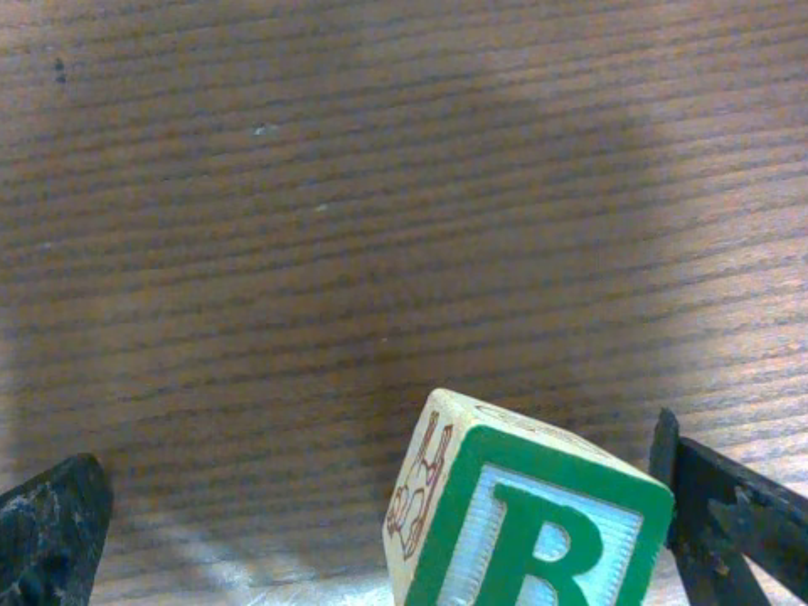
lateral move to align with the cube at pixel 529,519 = 2.0 centimeters to the right
